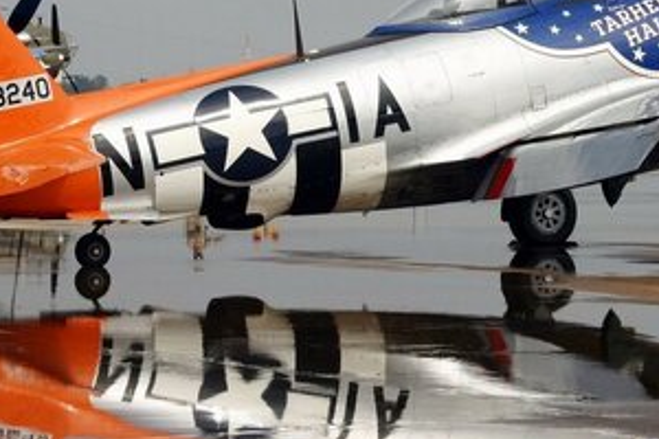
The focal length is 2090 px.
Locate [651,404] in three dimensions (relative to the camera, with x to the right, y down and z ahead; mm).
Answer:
(1625, 937, 10564)

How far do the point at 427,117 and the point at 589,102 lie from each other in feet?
6.52

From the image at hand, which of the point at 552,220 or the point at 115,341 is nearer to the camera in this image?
the point at 115,341

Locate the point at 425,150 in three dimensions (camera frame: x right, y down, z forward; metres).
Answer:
(0.87, -0.63, 19.08)

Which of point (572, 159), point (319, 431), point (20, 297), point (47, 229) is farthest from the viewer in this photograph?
point (47, 229)

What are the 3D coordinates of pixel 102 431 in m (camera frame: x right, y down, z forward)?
(-1.04, 0.97, 9.68)

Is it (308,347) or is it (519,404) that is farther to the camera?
(308,347)

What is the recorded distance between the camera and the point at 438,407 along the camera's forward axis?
10502 mm

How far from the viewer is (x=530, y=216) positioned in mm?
21938

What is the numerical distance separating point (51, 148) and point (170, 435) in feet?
26.1

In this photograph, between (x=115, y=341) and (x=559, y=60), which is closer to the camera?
(x=115, y=341)

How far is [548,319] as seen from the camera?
14.9 m

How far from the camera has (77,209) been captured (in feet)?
56.9

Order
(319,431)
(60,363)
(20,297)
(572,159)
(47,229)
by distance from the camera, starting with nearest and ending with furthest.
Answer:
(319,431)
(60,363)
(20,297)
(572,159)
(47,229)

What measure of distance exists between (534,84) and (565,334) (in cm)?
639

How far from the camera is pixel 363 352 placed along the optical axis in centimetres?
1284

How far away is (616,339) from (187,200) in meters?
5.20

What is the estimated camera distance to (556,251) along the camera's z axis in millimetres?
21646

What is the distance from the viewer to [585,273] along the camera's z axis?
1881 centimetres

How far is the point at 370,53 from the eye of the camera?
18.9 m

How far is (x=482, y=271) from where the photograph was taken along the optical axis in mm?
19199

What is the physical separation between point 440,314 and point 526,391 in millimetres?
4081

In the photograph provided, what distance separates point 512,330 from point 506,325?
298mm
